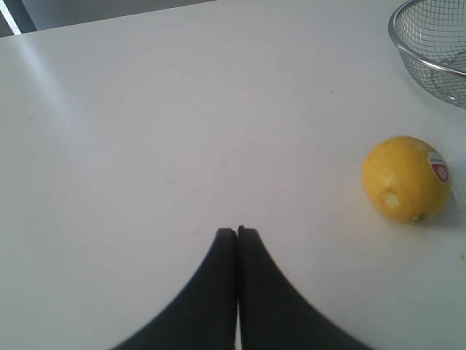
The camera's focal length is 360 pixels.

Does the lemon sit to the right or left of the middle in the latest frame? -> right
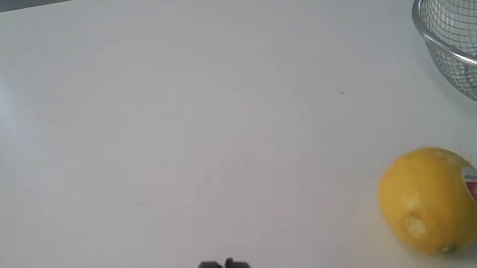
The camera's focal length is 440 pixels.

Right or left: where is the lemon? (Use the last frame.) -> right
